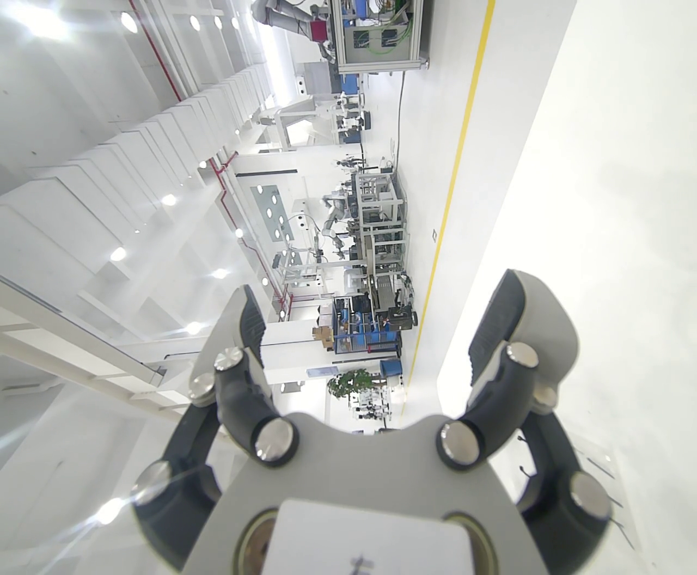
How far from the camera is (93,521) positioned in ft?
9.47

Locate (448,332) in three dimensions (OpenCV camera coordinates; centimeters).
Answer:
(88.0, 70.8, 270.2)

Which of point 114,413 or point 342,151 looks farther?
point 342,151

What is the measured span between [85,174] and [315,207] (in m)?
4.92

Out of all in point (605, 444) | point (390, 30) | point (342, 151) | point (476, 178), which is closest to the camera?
point (605, 444)

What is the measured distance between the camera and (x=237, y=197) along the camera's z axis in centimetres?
604.1

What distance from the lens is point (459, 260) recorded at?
2.26m

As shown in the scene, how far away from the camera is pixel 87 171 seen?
2.38 metres

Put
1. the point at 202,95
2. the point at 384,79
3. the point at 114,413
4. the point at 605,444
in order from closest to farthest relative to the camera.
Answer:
the point at 605,444 < the point at 114,413 < the point at 202,95 < the point at 384,79

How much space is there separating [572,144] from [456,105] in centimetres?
224.8

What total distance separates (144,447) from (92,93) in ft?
15.87

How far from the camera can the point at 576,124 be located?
0.25 metres

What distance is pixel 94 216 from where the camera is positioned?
2430 mm

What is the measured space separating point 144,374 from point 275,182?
17.177 ft

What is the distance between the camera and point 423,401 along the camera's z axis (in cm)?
411.8

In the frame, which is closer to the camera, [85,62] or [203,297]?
[85,62]

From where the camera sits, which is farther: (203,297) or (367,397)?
(367,397)

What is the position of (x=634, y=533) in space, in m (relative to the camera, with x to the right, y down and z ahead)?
(0.239, 0.240, 0.214)

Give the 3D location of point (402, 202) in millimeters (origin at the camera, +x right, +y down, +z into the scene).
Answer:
(547, -1099, 4007)

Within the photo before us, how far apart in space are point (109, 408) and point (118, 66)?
4505 millimetres

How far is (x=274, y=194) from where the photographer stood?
6887mm

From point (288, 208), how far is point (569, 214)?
7.44m

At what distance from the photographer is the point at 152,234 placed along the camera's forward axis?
3800 millimetres
